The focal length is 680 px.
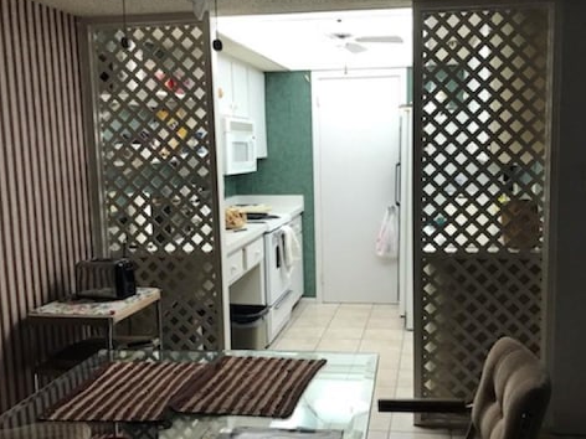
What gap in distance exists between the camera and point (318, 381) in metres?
2.20

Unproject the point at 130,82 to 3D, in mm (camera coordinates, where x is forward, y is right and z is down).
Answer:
(3659, -845, -716)

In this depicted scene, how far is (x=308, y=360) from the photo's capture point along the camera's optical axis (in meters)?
2.40

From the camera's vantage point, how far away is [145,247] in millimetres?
3678

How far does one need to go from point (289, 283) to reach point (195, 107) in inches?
93.6

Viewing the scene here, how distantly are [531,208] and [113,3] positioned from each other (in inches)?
86.4

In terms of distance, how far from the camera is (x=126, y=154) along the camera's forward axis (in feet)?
11.9

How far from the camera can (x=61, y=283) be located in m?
3.33

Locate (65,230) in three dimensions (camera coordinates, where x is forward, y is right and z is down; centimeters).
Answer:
(338, -110, 5)

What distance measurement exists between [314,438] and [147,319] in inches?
84.1

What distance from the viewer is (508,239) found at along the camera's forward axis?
10.9 feet

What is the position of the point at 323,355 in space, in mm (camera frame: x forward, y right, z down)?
(2484, 111, 497)

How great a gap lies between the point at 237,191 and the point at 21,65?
3.21 metres

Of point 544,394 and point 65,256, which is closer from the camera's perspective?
point 544,394

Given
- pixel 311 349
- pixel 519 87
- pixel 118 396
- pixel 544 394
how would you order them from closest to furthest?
pixel 544 394
pixel 118 396
pixel 519 87
pixel 311 349

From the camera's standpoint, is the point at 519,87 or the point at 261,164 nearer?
the point at 519,87

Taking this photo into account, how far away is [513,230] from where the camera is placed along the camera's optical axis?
3.31 metres

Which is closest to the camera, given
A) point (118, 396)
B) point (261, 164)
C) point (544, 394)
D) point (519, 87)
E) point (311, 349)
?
point (544, 394)

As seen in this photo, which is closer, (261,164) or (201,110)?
(201,110)

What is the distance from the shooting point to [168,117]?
3575mm

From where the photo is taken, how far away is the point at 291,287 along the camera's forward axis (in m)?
5.64

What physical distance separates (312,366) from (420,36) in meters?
1.75

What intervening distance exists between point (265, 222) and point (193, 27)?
1955 mm
